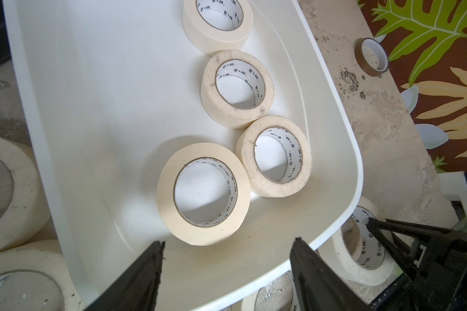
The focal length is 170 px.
Prompt: Work out how far left or right the smooth white plastic tub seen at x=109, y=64 is from the claw. Use cm.
Response: Probably 17.4 centimetres to the left.

Prompt: For the gripper to line up with the removed art tape roll seen at x=235, y=63, what vertical move in the gripper frame is needed (cm)?
Response: About 8.2 centimetres up.

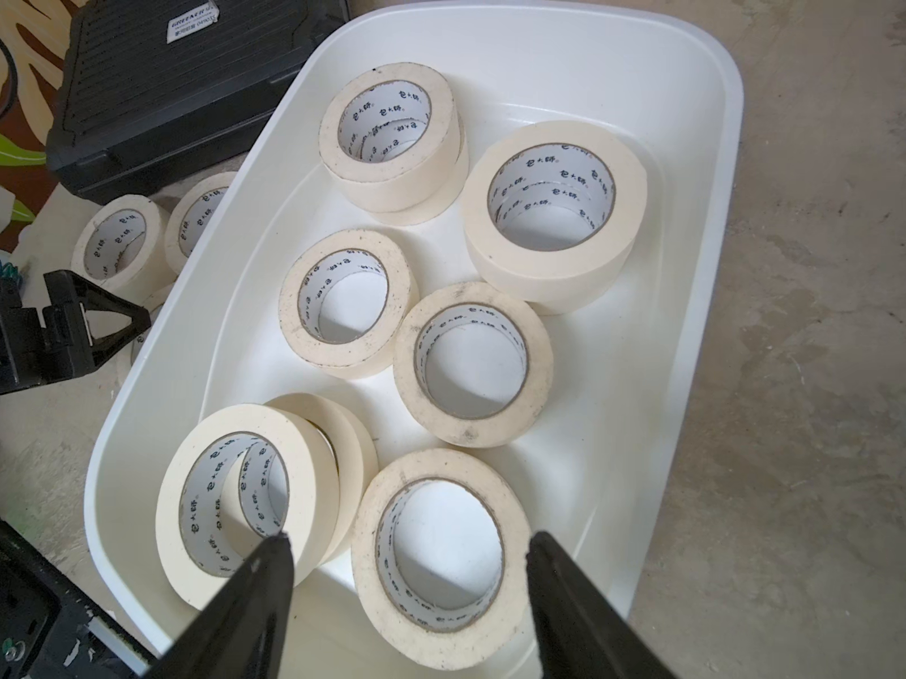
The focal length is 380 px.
Prompt: Work out how far left or right the art tape roll seen at x=555, y=192 is from the claw. Use cm.
Response: Probably 12.3 centimetres to the right.

Prompt: For the gripper to line up with the art tape roll seen at x=555, y=192, what vertical move in the gripper frame is needed (cm)?
Response: About 4.8 centimetres up.

